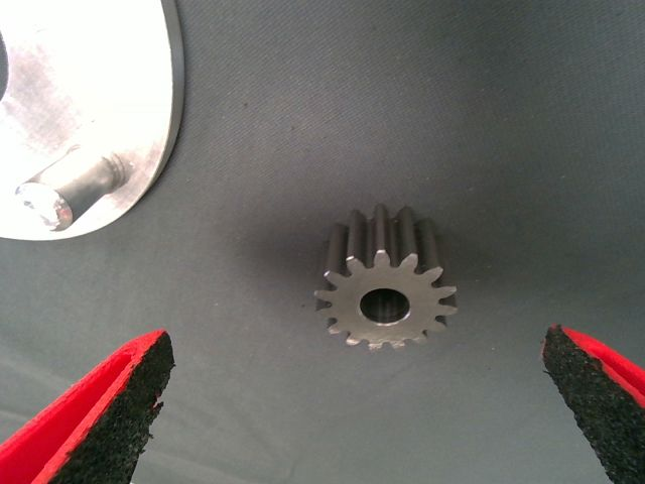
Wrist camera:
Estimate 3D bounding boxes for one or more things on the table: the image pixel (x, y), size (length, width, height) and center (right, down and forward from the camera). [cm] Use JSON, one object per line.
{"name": "metal gear", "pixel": [382, 273], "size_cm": [4.0, 3.9, 2.4], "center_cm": [1.9, 1.1, 12.6]}

